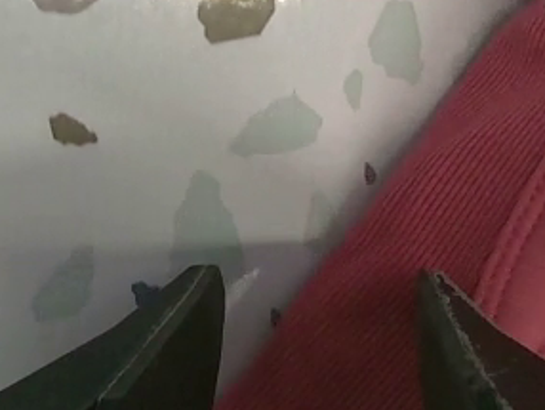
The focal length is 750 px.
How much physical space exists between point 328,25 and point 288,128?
23mm

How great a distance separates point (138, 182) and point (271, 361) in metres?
0.049

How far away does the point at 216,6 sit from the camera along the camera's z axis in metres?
0.142

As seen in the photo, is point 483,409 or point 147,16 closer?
point 483,409

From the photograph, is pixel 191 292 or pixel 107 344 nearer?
pixel 107 344

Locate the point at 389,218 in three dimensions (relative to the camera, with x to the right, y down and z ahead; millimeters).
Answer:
(25, 3, 157)

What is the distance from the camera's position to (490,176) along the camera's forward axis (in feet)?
0.489

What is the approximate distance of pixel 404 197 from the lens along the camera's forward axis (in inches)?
6.19

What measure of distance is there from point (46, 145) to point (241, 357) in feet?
0.204

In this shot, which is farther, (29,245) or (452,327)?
(29,245)

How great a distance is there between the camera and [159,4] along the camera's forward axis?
0.137 metres

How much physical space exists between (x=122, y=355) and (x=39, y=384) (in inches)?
0.45

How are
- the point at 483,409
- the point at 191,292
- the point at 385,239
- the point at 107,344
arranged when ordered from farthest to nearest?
the point at 385,239
the point at 191,292
the point at 107,344
the point at 483,409

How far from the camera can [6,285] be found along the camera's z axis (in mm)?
138

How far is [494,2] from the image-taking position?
0.567 ft

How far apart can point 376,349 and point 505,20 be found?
86mm

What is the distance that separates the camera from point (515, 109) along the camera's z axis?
0.497ft

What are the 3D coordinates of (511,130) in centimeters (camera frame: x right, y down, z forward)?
(5.0, -1.5, 14.9)

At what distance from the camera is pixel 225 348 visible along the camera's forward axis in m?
0.162

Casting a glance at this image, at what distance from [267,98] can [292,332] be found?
0.164 feet

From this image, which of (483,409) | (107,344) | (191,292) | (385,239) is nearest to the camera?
(483,409)

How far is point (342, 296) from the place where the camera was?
15.8 centimetres

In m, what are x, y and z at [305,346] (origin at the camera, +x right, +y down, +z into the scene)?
(0.007, 0.030, 0.159)
